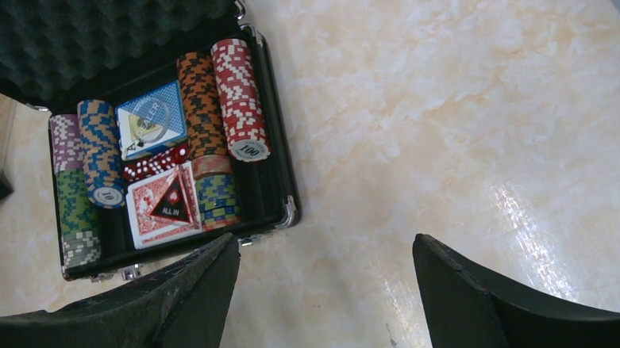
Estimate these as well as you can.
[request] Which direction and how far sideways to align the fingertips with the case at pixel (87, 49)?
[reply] 25.6 cm to the left
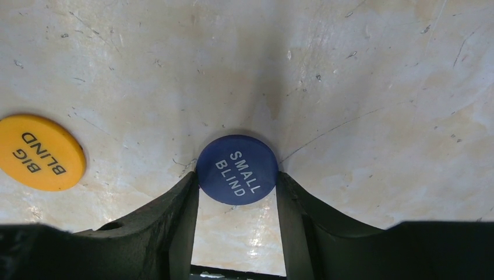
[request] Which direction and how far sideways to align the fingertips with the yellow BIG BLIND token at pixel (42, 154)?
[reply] 10.9 cm to the left
